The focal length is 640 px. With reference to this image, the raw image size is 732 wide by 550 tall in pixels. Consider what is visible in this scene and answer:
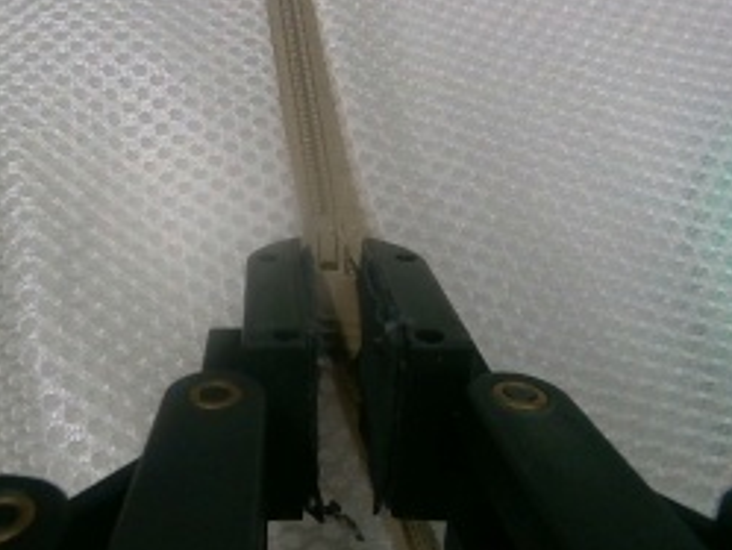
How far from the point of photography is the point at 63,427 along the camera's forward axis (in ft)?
0.30

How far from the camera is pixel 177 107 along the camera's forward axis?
0.12 m

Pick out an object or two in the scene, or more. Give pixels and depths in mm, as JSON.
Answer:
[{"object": "zipper", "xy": [292, 60], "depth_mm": 130}]

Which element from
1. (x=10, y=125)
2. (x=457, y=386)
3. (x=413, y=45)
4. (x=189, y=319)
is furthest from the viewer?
(x=413, y=45)

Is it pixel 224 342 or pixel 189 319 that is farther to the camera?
pixel 189 319

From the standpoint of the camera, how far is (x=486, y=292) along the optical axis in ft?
0.42

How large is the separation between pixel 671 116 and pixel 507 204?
0.142ft

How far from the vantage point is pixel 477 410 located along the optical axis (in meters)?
0.07

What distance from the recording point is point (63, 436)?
0.09 meters

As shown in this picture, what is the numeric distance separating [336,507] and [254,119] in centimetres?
7.3

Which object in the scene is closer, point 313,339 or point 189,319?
point 313,339

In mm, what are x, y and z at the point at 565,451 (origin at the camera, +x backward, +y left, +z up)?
(-65, -19, -17)

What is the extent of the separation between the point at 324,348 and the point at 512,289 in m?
0.05

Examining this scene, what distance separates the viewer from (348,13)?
0.14m

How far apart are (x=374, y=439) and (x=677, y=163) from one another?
0.327ft

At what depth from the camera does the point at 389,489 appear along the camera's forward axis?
3.15 inches

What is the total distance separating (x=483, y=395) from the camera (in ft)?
0.24

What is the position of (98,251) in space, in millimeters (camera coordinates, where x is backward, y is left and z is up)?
(-116, 51, 4)
